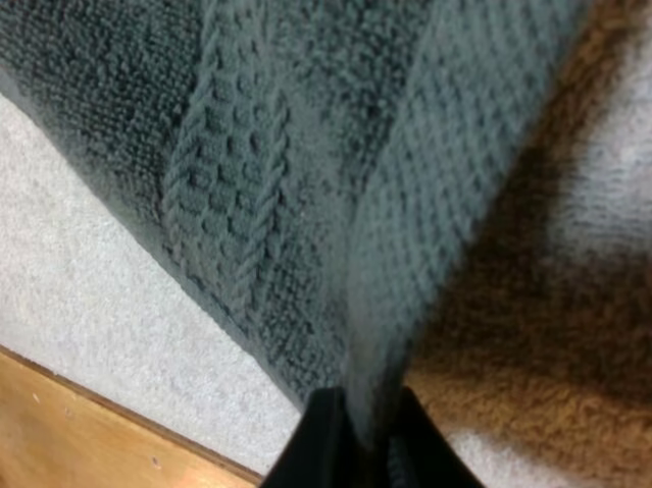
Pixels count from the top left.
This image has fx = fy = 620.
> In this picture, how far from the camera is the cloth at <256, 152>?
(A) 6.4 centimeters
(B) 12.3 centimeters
(B)
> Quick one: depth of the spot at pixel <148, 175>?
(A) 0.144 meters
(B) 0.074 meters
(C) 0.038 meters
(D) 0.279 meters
(A)
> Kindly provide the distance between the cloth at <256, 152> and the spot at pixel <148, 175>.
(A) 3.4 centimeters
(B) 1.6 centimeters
(A)
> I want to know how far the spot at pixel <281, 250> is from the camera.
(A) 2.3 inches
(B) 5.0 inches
(B)
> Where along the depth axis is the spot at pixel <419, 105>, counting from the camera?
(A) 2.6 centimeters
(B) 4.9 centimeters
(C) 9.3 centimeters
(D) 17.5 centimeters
(C)
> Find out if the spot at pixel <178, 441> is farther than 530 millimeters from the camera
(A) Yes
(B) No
(B)
